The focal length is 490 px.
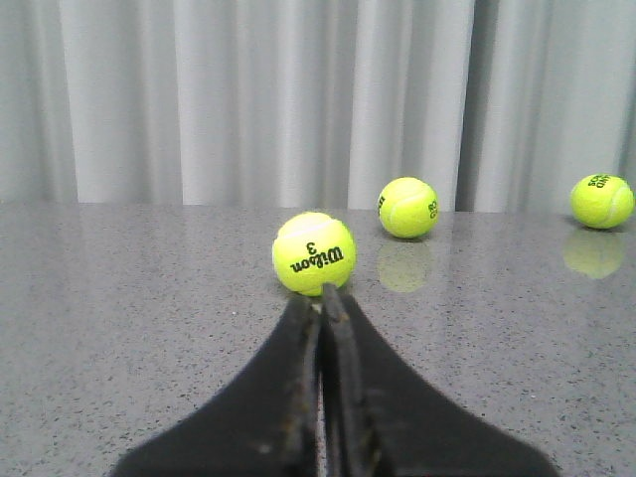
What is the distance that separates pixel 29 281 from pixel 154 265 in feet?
0.336

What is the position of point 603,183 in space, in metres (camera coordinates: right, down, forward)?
(0.334, -0.039, 0.577)

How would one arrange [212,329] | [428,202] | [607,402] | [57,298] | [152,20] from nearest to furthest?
[607,402]
[212,329]
[57,298]
[428,202]
[152,20]

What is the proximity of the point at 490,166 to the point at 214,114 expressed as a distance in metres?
0.381

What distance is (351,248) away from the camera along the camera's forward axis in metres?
0.390

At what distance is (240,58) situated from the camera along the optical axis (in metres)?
0.662

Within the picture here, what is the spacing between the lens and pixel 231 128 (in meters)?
0.681

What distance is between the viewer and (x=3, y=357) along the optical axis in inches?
12.30

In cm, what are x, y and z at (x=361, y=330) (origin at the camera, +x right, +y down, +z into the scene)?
(0.9, 2.3, 9.9)

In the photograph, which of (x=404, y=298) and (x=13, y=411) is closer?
(x=13, y=411)

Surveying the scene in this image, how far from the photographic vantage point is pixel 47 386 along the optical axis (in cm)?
28.3

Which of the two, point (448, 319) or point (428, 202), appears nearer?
point (448, 319)

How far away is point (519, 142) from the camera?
66.2 centimetres

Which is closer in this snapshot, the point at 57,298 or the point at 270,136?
the point at 57,298

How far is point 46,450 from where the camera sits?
235mm

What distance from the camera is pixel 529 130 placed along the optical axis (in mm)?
668

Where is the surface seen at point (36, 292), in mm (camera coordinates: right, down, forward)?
(-232, 62, 403)

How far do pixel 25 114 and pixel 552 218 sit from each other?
725 millimetres

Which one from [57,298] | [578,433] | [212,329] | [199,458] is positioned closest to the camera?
[199,458]

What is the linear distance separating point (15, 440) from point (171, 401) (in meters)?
0.075

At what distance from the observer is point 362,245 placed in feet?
1.728

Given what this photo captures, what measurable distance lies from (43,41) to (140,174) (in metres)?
0.211

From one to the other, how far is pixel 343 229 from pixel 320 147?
1.003 feet
